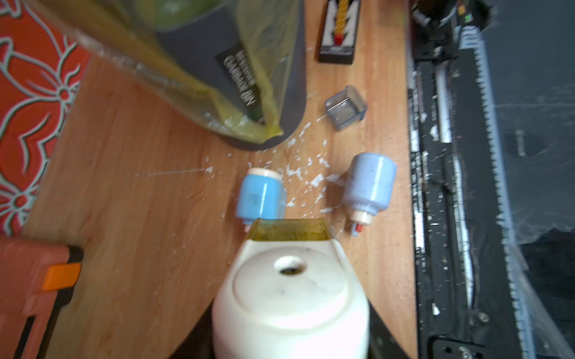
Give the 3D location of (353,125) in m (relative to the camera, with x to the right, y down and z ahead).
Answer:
(0.110, -0.080, 0.354)

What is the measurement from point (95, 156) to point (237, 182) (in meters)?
0.314

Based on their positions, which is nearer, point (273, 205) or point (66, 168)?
point (273, 205)

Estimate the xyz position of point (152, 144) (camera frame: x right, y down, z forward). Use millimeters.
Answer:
(-275, -54, 399)

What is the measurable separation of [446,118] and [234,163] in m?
0.367

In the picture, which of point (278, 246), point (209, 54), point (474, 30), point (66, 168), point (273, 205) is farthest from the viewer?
point (66, 168)

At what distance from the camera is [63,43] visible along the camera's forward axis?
0.436 meters

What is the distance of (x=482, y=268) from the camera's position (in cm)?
27.6

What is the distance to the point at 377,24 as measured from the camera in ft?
1.312

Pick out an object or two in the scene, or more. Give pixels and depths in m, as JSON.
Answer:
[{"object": "bin", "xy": [192, 42], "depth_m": 0.142}]

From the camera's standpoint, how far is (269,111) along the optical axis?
21.4 centimetres

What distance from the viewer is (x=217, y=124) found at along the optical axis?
21.1cm

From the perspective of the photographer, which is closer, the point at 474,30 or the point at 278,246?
the point at 278,246

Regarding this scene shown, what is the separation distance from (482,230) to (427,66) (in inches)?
10.67

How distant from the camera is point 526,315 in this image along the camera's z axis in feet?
0.844

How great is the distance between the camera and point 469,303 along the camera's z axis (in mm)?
268

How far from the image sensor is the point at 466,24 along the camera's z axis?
1.228 ft

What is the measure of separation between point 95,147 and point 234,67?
43.4 cm
